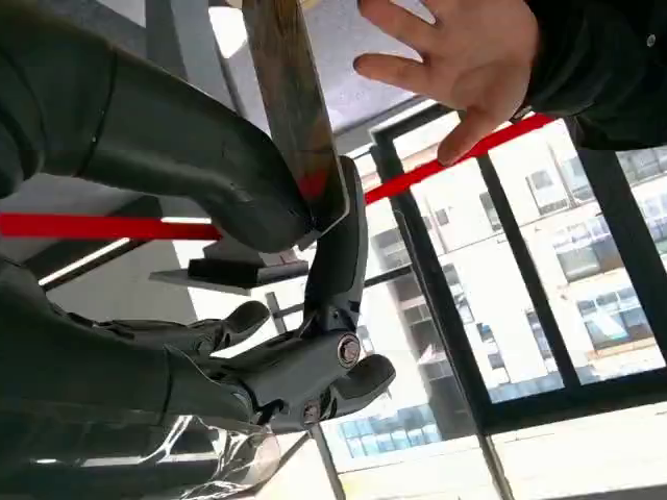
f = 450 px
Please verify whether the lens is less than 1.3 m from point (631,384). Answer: No
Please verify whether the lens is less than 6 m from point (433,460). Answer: Yes
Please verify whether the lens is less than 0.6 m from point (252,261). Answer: No
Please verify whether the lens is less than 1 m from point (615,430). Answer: No
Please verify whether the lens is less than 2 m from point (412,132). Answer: No
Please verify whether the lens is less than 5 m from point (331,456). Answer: Yes
